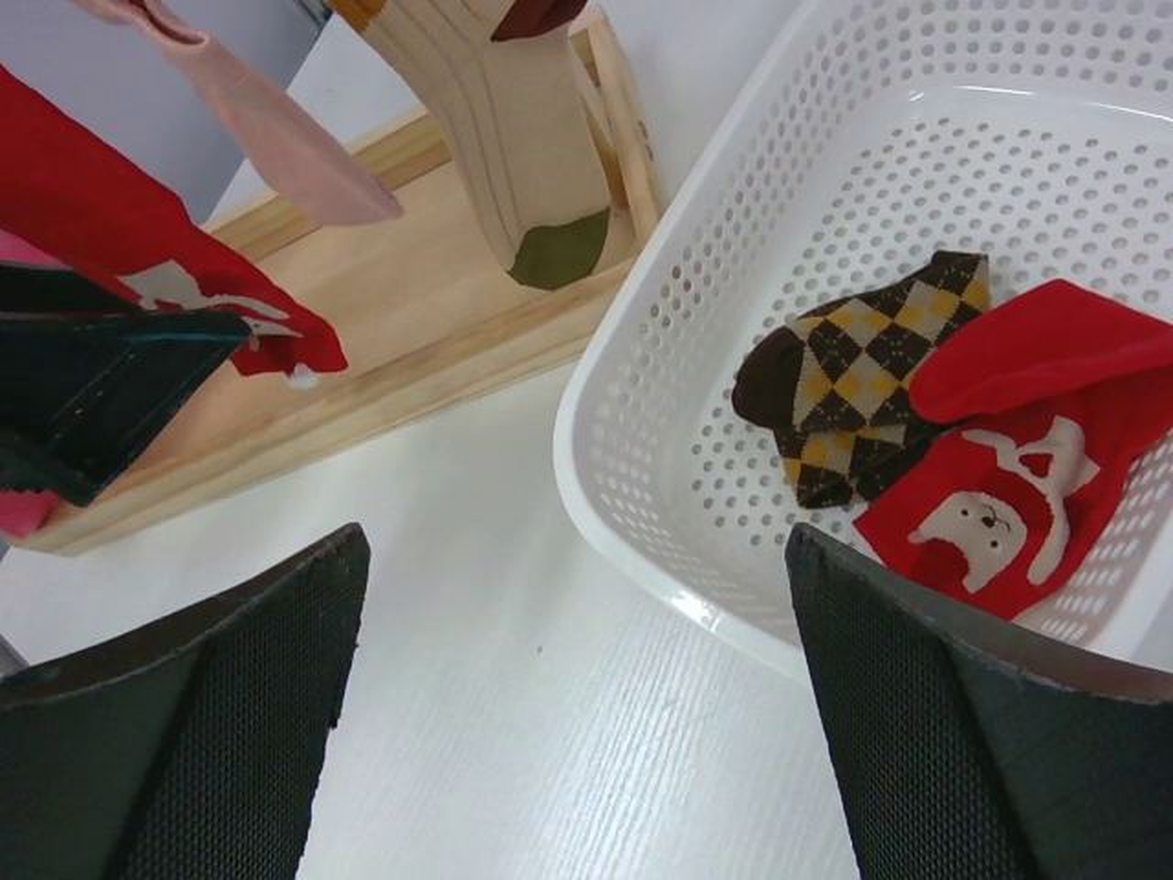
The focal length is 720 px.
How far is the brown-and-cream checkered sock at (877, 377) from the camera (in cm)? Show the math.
True size ≈ 12.0 cm
Edges: (777, 447), (991, 299)
Size in pixels = √((991 - 777)² + (447 - 299)²) = 260 px
Depth = focal length × true size / size in pixels = 720 × 12.0 / 260 = 33.2 cm
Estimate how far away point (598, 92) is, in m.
0.480
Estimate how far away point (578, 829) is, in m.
0.353
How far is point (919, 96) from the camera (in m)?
0.411
